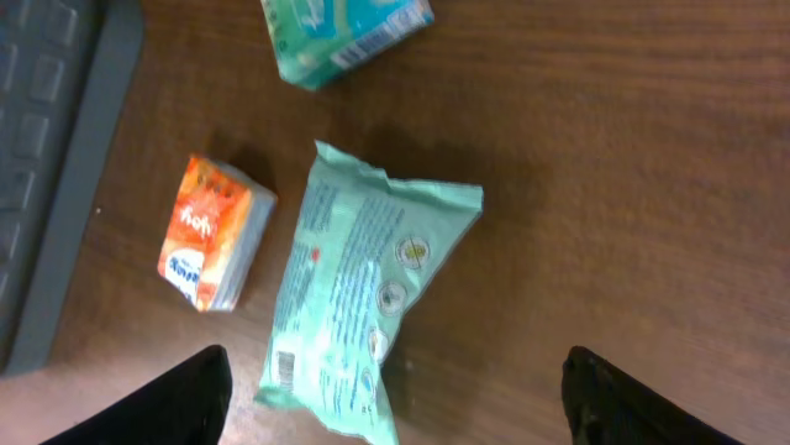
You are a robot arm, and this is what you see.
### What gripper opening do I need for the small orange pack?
53 mm.

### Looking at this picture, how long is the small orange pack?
78 mm.

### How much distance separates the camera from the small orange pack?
213 mm.

